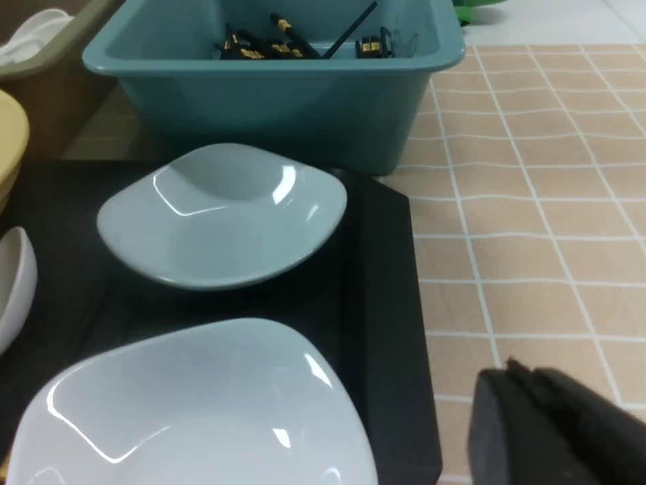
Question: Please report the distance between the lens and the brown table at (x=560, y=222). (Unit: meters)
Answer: Approx. 0.390 m.

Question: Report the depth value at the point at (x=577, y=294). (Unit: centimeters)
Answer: Approx. 34.0 cm.

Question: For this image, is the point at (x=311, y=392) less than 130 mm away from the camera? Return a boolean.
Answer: False

